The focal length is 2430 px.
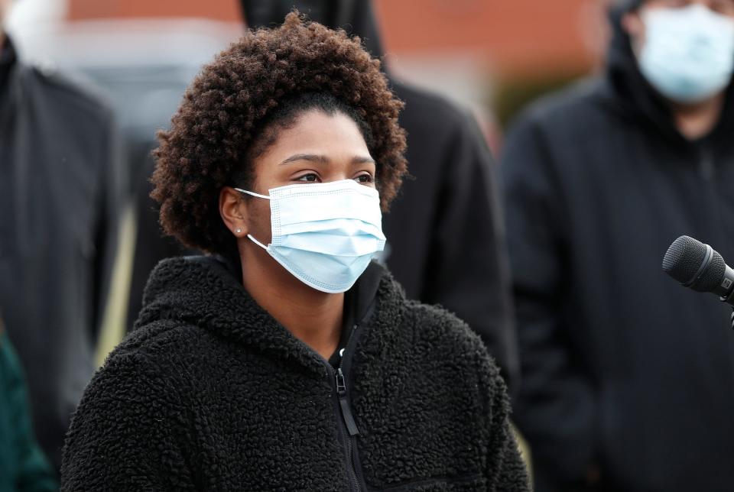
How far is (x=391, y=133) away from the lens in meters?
6.14

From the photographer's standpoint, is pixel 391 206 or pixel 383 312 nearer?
pixel 383 312

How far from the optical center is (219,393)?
5387 millimetres

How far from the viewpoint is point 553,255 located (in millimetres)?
10000

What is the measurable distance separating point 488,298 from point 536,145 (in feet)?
5.88

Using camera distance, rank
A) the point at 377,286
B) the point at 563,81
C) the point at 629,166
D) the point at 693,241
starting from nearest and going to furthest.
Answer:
1. the point at 693,241
2. the point at 377,286
3. the point at 629,166
4. the point at 563,81

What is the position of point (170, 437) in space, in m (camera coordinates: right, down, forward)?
(-0.42, 0.41, 5.23)

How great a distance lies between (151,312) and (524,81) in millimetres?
41792

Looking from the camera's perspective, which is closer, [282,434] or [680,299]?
[282,434]

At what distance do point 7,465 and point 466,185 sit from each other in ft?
7.28

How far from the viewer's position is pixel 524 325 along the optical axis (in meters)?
9.96

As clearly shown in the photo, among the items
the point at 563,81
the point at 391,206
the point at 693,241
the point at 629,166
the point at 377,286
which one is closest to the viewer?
the point at 693,241

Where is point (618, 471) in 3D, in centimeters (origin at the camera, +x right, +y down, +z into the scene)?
(98, 88, 946)

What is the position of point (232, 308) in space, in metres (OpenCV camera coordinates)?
(-0.31, 0.14, 5.60)

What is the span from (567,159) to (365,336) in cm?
447

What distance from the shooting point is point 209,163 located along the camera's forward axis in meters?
5.77

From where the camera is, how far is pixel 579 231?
987 centimetres

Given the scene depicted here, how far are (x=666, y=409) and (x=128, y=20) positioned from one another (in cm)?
4549

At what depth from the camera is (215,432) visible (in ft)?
17.4

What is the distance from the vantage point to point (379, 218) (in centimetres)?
594

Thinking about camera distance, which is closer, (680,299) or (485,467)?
(485,467)

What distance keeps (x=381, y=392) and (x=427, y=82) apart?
51.7 meters

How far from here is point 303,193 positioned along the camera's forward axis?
224 inches
